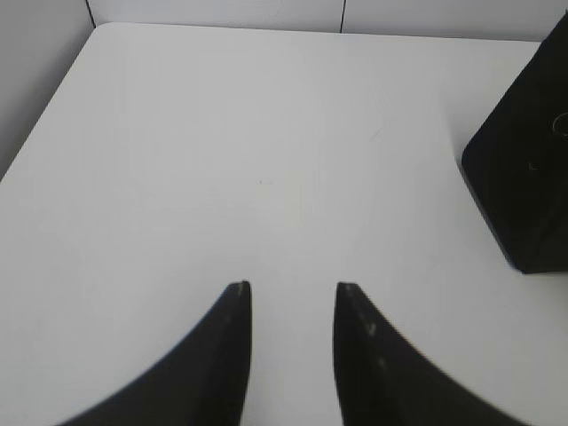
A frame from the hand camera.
**How far from the camera would you say point column 159, row 33 is?**
Somewhere near 58.3 centimeters.

**Point column 169, row 64 is how far from the camera?**
The depth is 53.4 centimeters.

**From the camera's point of view, is point column 52, row 364 or point column 346, row 68 farther away?**
The farther one is point column 346, row 68.

**Does point column 337, row 120 appear closer to the camera than point column 497, row 237 in this picture? Return a boolean.**
false

**Report the point-to-point distance between point column 497, row 237 and point column 159, row 33.**
It's about 47.9 centimeters.

